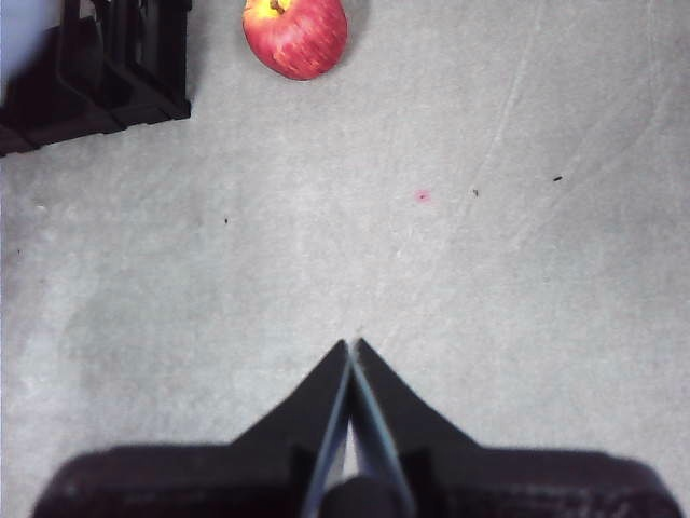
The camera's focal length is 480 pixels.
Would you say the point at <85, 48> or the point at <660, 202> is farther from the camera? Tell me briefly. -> Looks like the point at <85, 48>.
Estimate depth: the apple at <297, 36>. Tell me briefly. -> 13.5 inches, roughly.
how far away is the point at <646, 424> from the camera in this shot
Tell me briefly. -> Around 11.5 inches.
